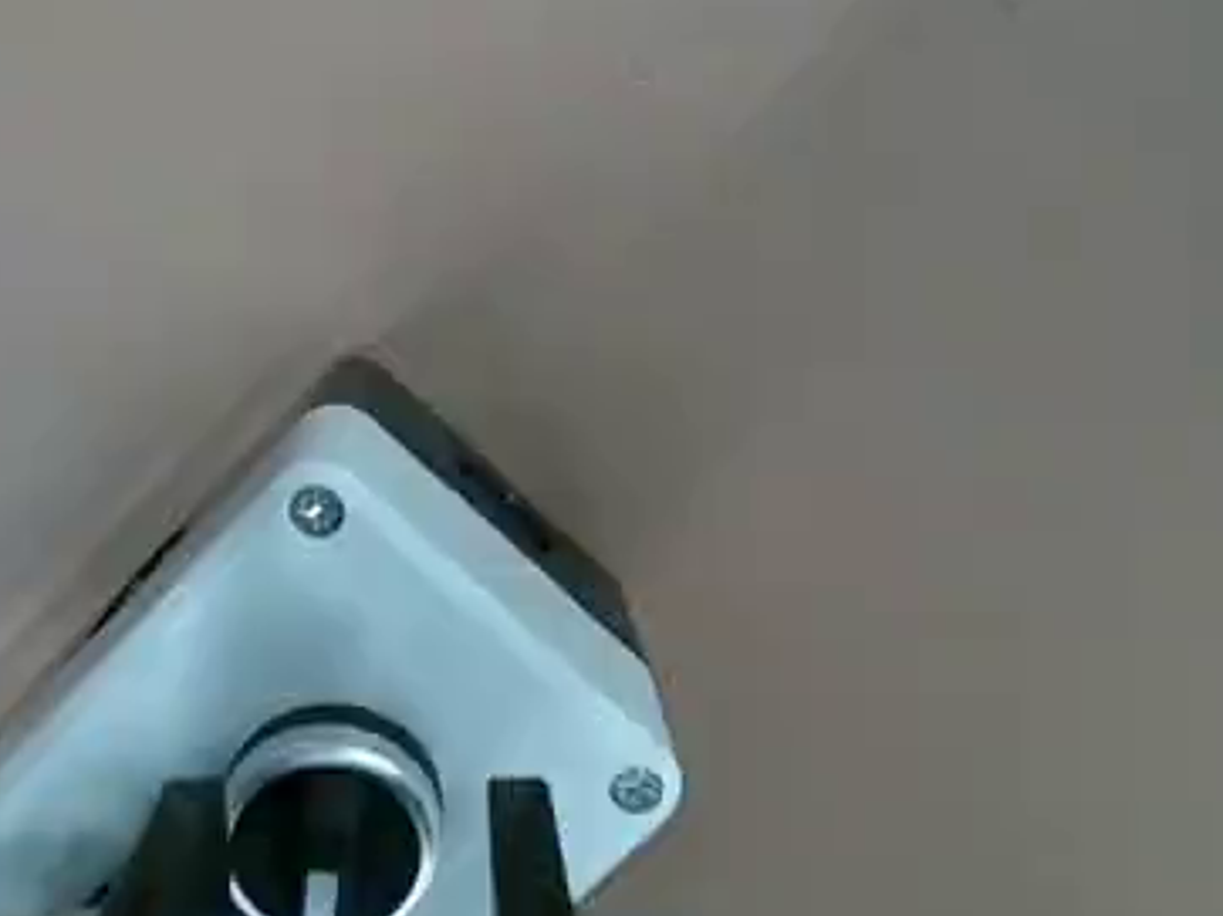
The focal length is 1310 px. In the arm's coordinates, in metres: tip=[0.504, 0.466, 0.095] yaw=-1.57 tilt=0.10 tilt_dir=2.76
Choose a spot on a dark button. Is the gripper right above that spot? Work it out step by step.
Dark button: pixel (326, 809)
Where the gripper would land: (370, 801)
Offset right in the image: about -0.005 m
Offset up in the image: about -0.001 m
Image right, in the arm's axes = (cos(yaw), sin(yaw)) = (cos(-1.57), sin(-1.57)) = (0.001, -1.000)
Image up, in the arm's axes = (-sin(yaw), cos(yaw)) = (1.000, 0.001)
Move = offset right * image right + offset up * image up = -0.005 * (0.001, -1.000) + (-0.001) * (1.000, 0.001) = (-0.001, 0.005) m
Goal = tip + move = (0.504, 0.466) + (-0.001, 0.005) = (0.503, 0.471) m
Distance to move = sqrt((-0.001)^2 + 0.005^2) = 0.005 m
Lined up (within 0.02 m)? 0.005 < 0.02, so yes
